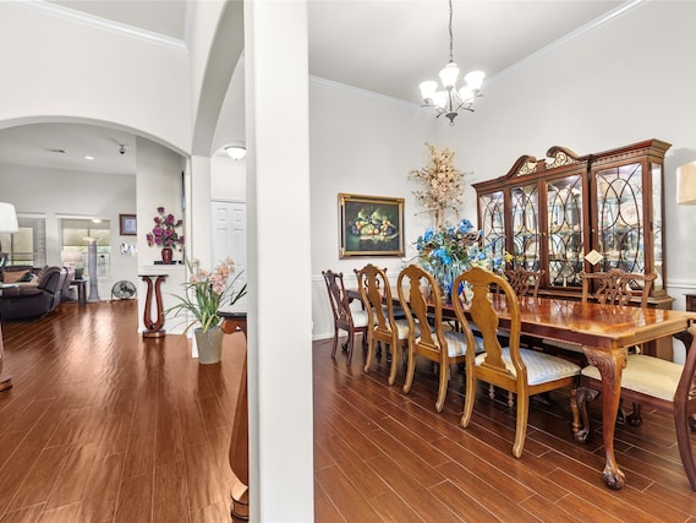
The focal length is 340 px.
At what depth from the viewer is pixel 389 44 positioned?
3.85 meters

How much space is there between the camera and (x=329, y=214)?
15.4 feet

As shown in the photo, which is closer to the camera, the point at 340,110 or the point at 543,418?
the point at 543,418

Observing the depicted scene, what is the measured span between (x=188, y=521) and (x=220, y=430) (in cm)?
76

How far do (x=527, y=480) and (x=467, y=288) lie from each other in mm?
1677

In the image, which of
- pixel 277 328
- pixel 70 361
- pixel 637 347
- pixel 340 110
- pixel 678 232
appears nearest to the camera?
pixel 277 328

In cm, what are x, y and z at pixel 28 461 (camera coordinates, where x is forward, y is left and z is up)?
(187, 174, -109)

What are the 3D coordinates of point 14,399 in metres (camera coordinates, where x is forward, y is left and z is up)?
(2.68, 2.61, -1.08)

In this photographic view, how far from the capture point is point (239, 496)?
149 centimetres

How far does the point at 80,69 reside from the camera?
3356 millimetres

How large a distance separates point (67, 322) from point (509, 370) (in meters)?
6.97

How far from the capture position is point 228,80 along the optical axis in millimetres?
2671

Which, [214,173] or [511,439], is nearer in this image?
[511,439]

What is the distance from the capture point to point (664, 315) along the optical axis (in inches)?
79.9

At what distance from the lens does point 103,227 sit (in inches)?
356

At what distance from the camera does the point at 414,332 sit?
9.31ft

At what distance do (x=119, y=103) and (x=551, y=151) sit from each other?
179 inches

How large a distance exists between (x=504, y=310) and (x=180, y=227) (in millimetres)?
4918

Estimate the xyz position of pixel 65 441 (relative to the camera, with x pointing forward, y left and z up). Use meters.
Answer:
(2.07, 1.70, -1.09)

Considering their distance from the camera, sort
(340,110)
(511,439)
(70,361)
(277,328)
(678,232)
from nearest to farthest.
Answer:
(277,328)
(511,439)
(678,232)
(70,361)
(340,110)

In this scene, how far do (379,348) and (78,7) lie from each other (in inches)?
181

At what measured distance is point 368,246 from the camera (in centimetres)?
495

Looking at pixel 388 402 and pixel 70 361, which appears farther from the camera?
pixel 70 361
